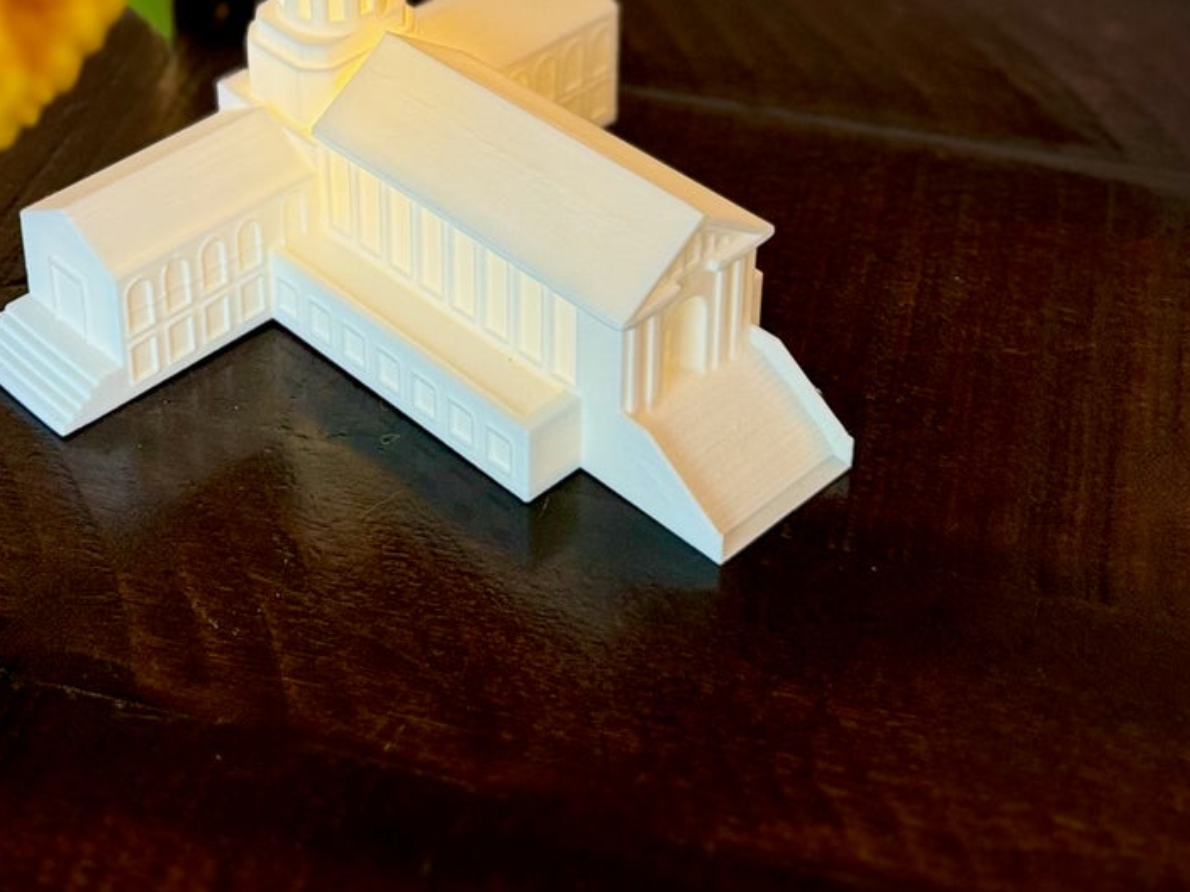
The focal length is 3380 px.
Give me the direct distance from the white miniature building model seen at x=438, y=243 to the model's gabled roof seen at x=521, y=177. That's roughly 2.4 centimeters.
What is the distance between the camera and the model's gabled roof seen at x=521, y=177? About 60.8 centimeters from the camera.
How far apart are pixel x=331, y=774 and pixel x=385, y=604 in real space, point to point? My estimate is 3.9 centimeters.
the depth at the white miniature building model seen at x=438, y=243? Roughly 62.2 centimeters.
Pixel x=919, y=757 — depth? Approximately 56.2 centimeters.
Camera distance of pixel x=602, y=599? Maybe 59.2 centimeters.
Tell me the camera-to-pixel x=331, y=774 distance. It's roughly 56.0 centimeters from the lens.
